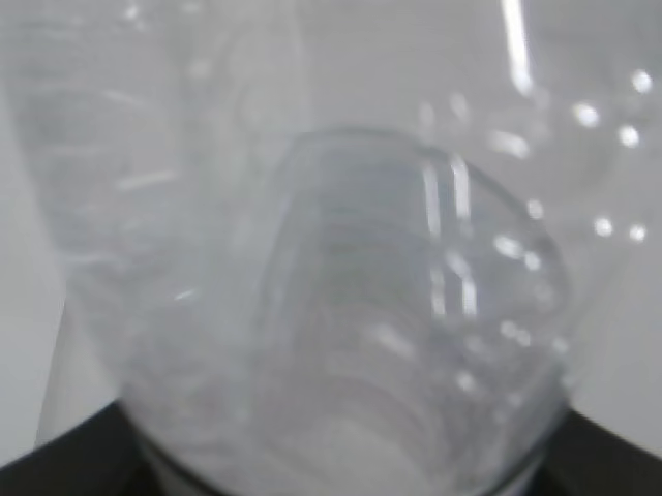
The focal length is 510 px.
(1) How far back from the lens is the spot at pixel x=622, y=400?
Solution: I'd estimate 30.1 cm.
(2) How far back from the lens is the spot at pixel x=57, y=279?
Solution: I'd estimate 48.8 cm.
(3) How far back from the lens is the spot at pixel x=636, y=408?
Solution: I'd estimate 29.8 cm.
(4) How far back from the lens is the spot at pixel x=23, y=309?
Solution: I'd estimate 43.7 cm.
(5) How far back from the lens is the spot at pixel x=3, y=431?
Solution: I'd estimate 39.8 cm.
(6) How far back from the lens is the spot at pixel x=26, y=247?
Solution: I'd estimate 44.8 cm.
